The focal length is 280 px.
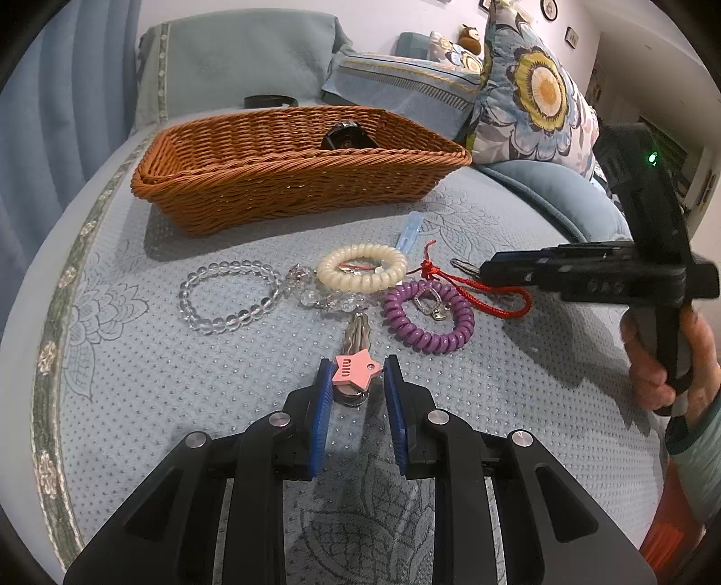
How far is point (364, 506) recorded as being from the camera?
9.0cm

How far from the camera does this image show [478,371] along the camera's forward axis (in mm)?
143

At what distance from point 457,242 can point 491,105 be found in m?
0.370

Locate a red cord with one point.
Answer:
(478, 288)

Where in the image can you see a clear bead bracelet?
[228, 291]

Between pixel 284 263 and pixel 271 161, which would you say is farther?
pixel 284 263

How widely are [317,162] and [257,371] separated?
0.421 ft

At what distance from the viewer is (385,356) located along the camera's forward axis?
0.468ft

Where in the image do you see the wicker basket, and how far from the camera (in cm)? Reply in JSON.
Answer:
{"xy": [289, 180], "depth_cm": 17.4}

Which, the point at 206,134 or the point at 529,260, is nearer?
the point at 529,260

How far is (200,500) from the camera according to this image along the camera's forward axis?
4.5 centimetres

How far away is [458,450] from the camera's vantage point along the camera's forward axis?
0.204 ft

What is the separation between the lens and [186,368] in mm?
118

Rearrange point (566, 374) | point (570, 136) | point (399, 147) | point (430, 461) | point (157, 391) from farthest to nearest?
point (570, 136)
point (399, 147)
point (566, 374)
point (157, 391)
point (430, 461)

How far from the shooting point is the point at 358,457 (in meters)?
0.105

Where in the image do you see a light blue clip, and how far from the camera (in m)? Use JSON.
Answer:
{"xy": [411, 231], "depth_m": 0.220}

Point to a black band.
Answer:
(271, 101)

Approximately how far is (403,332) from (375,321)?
0.059 feet

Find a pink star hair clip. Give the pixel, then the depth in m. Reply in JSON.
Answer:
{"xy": [356, 369], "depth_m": 0.121}

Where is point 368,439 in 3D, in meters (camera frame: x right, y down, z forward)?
(0.004, 0.063, 0.111)

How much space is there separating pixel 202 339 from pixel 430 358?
124mm

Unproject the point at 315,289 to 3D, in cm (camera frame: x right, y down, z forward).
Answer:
(-2.7, -0.5, 16.6)

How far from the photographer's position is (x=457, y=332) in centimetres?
15.2
